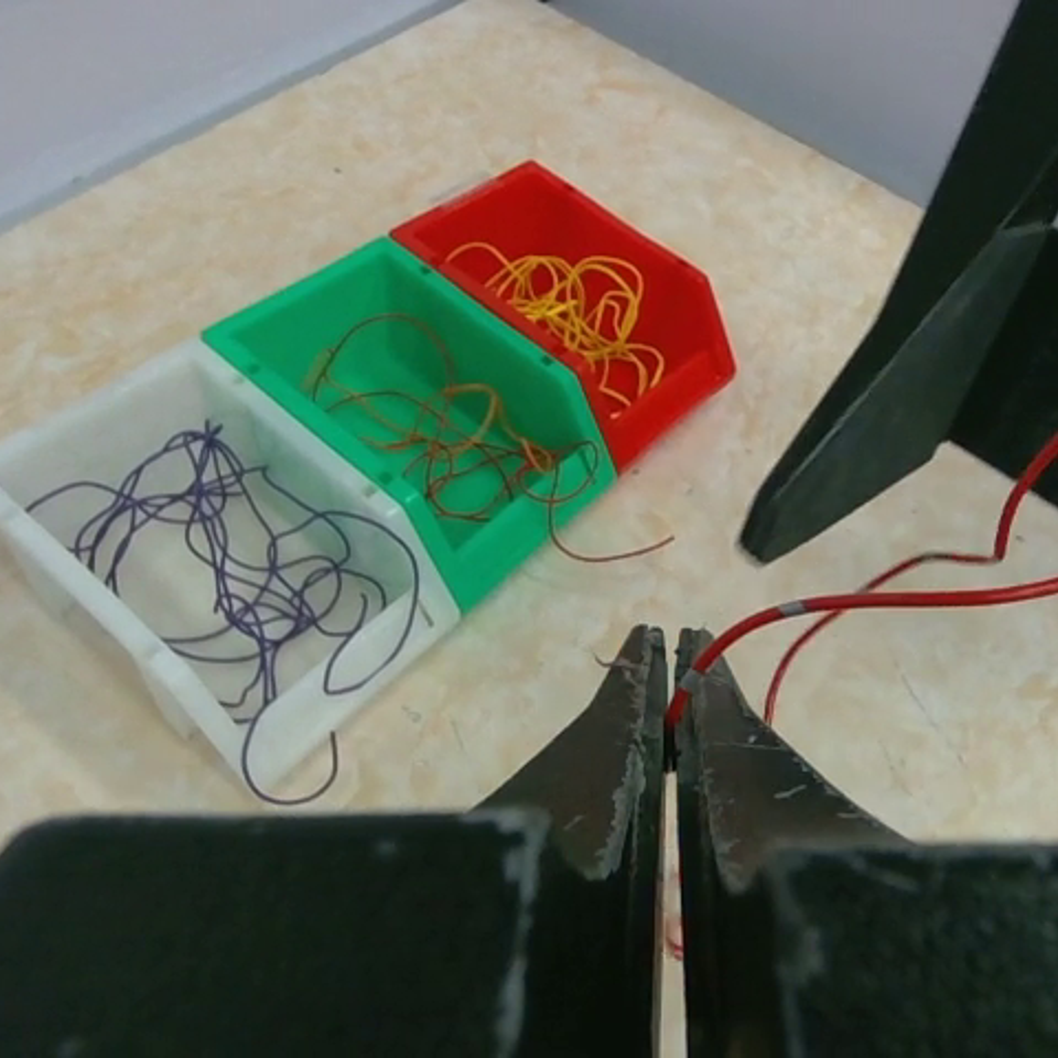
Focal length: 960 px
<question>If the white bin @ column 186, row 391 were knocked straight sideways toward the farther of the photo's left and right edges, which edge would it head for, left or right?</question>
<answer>right</answer>
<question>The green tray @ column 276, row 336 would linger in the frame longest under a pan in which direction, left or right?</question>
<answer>left</answer>
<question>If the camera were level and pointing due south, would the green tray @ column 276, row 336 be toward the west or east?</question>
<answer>east</answer>
